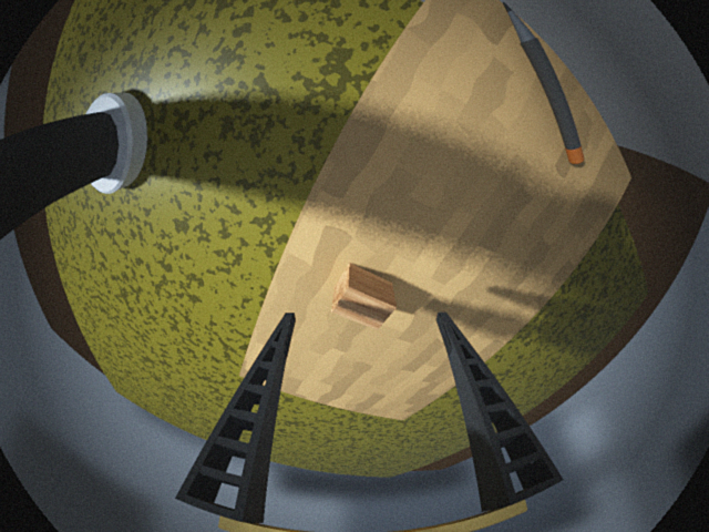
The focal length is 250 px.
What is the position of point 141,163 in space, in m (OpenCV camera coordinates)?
(-0.178, -0.085, 0.139)

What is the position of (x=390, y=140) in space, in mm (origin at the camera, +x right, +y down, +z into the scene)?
(23, -80, 143)

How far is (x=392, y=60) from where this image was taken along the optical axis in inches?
4.51

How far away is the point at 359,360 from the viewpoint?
0.256 metres

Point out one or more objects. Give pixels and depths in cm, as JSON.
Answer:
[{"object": "block", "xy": [363, 297], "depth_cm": 16.9}, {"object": "marker", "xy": [550, 88], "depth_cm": 10.2}]

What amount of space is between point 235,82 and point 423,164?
14.0 centimetres

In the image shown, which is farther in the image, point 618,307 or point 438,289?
point 618,307

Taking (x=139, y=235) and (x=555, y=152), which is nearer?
(x=555, y=152)

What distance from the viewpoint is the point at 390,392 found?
0.967ft

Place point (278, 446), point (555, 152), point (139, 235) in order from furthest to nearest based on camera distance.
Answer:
point (278, 446), point (139, 235), point (555, 152)

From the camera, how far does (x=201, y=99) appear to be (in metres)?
0.123

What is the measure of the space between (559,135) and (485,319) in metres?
0.188

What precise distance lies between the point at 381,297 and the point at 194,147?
179 mm

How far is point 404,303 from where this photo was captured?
8.36 inches

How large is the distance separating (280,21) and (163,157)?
0.134 meters

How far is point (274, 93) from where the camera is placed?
0.126 metres

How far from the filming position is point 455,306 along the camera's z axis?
215mm

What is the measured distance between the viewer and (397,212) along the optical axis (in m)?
0.169
